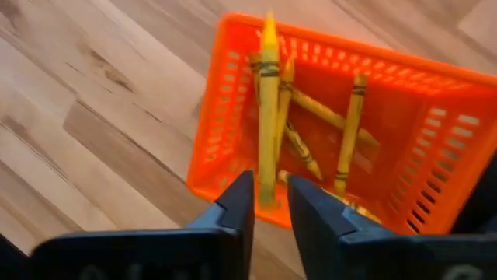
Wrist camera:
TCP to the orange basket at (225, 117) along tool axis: 0.07 m
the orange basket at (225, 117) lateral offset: 0.03 m to the left
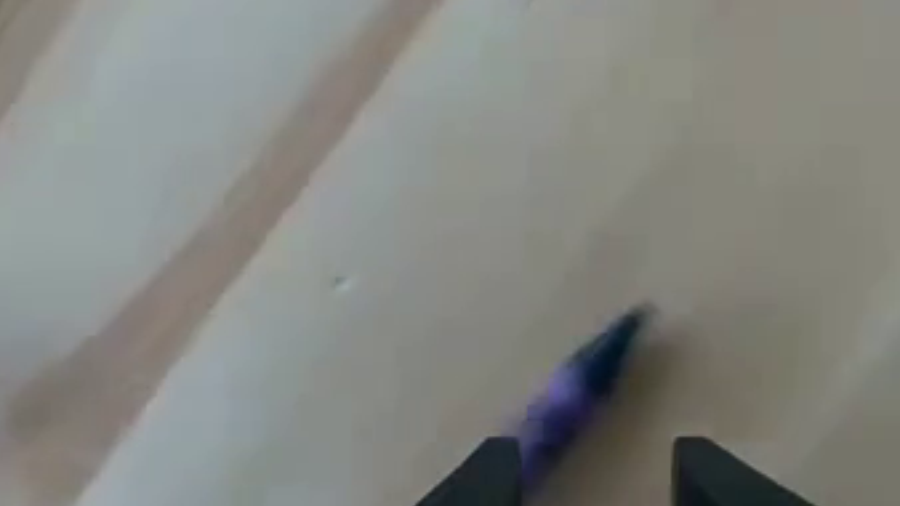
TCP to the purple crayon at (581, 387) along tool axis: 0.02 m
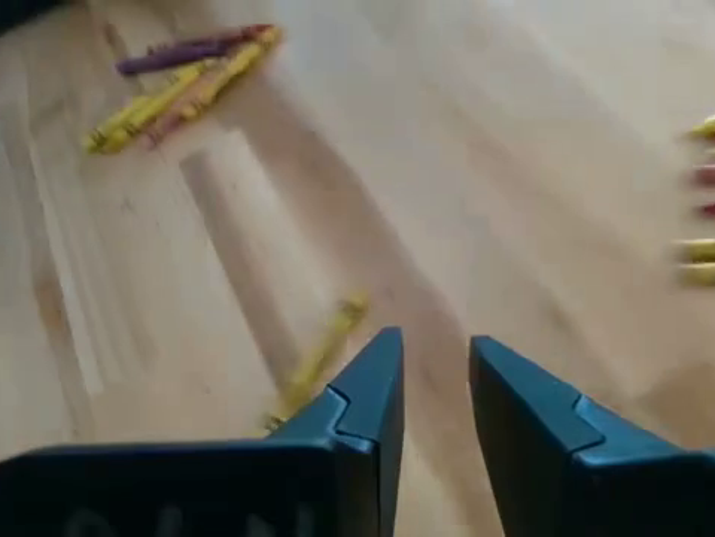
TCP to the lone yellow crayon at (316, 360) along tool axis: 0.10 m
